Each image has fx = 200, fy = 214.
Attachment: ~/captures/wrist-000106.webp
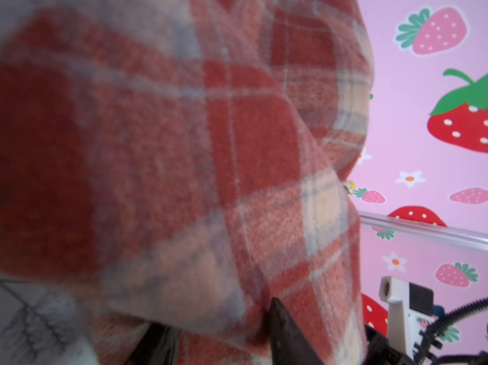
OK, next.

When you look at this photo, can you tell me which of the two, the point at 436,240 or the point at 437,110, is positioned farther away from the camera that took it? The point at 436,240.
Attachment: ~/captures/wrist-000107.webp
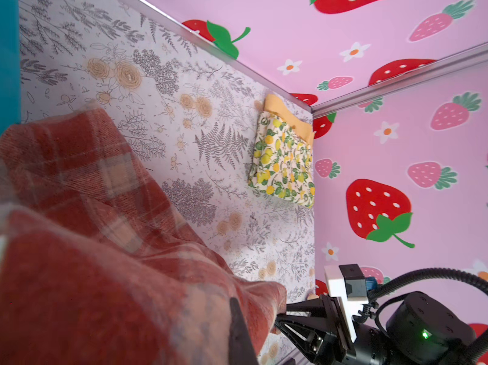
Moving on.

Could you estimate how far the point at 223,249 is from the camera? 43.6 centimetres.
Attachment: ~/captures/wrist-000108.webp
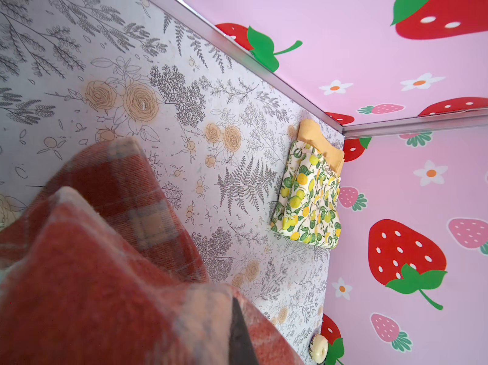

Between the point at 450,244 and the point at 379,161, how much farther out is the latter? 12.0 centimetres.
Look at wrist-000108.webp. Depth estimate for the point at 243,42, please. 35.0 centimetres.
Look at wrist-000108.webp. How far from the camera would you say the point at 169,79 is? 25.6 centimetres.
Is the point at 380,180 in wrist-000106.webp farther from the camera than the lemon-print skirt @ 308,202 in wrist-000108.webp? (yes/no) Yes.
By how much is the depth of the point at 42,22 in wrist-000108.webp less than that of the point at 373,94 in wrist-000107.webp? 51.1 centimetres.
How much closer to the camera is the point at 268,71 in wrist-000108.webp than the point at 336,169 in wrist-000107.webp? 33.1 centimetres.
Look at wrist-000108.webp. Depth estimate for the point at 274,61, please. 39.7 centimetres.
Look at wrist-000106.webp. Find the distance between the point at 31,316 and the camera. 6.0 centimetres.
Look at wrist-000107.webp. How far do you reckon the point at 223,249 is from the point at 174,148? 22.3 centimetres.
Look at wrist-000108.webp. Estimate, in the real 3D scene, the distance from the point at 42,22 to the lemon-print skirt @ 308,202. 44.1 centimetres.
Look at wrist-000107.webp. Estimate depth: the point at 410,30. 47.9 centimetres.
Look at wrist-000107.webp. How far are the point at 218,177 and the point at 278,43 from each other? 31.8 centimetres.
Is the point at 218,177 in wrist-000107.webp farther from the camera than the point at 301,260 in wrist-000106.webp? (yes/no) Yes.
